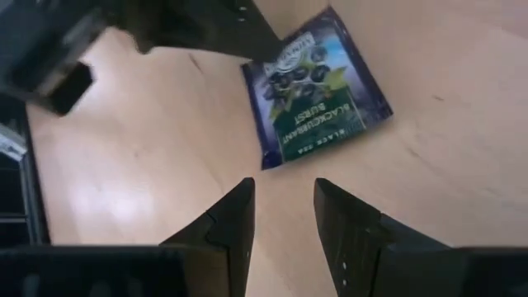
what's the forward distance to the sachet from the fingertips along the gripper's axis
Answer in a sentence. The forward distance from the fingertips along the gripper's pointing direction to the sachet is 0.047 m.
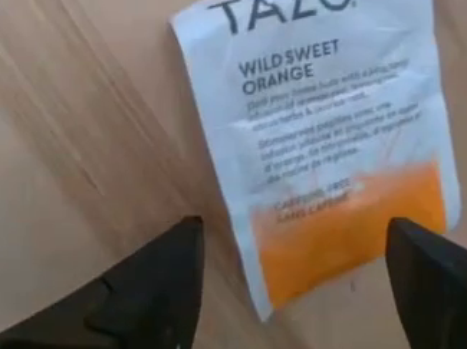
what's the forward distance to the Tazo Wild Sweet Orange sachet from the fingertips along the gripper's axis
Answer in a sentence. The forward distance from the fingertips along the gripper's pointing direction to the Tazo Wild Sweet Orange sachet is 0.012 m.
